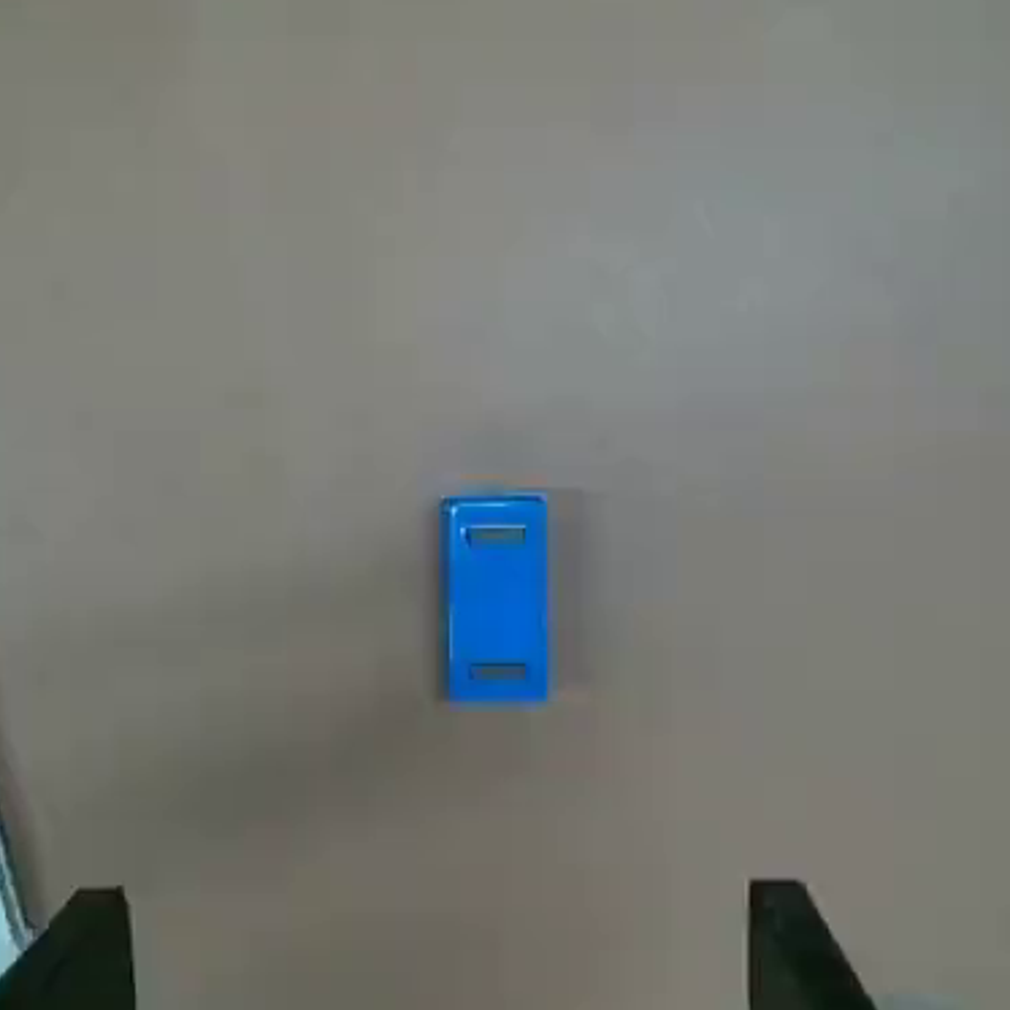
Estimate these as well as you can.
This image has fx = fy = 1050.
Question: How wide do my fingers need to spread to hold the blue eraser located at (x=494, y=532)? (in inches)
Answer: 2.1 inches

